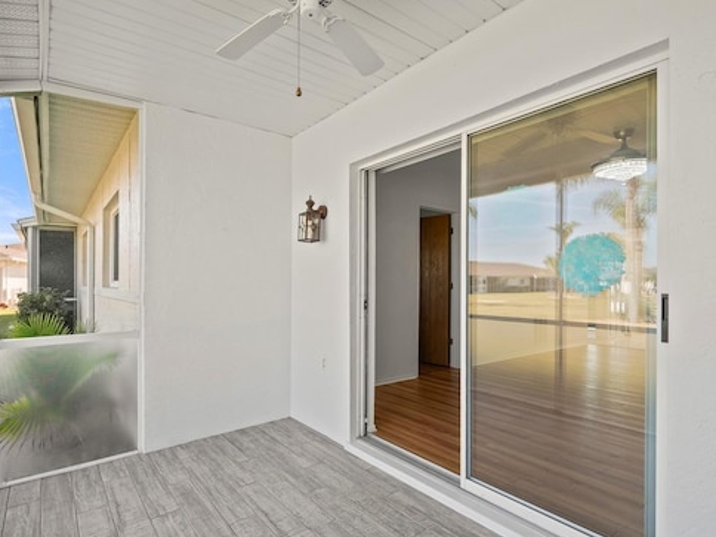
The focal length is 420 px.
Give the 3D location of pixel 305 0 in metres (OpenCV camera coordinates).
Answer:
(-0.20, -1.02, 1.59)

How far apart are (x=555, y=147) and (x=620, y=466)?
1.48 m

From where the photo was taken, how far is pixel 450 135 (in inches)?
100

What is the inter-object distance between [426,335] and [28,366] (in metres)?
4.49

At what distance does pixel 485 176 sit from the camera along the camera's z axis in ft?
7.84

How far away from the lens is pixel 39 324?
273 centimetres

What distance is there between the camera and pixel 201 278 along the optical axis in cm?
331

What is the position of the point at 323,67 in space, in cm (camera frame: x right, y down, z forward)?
(-23, -127, 263)

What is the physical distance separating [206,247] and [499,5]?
8.40ft

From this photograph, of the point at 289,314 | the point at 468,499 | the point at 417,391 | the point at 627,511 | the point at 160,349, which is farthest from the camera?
the point at 417,391

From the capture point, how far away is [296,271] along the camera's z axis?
12.4 ft

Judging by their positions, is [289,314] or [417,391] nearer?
[289,314]

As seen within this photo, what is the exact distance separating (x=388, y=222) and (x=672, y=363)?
11.7 ft

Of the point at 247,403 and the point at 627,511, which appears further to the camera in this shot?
the point at 247,403

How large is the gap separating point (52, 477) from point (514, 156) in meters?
3.47

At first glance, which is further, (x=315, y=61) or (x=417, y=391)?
(x=417, y=391)

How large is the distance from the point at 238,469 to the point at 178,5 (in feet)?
9.02

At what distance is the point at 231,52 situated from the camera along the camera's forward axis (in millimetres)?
1866

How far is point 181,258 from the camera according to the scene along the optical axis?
3.20 metres

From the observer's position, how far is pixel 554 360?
2.08 m

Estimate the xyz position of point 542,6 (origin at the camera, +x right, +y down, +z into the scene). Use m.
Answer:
(0.86, -1.24, 2.03)

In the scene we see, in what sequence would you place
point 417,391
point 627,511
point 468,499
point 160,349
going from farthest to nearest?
1. point 417,391
2. point 160,349
3. point 468,499
4. point 627,511

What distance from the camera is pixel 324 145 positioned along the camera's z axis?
348 cm
